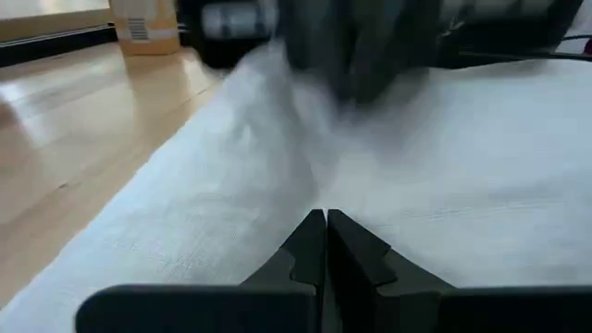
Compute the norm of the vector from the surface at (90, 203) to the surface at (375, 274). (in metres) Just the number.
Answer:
0.131
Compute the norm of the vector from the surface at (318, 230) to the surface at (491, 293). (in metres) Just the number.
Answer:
0.053
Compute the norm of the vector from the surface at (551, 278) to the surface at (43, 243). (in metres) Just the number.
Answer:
0.191
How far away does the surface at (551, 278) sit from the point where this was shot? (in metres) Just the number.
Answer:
0.110
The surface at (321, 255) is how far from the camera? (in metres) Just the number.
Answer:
0.071
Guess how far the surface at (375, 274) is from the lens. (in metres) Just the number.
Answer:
0.062
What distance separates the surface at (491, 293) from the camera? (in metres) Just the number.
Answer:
0.035
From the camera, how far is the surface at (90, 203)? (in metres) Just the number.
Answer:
0.133
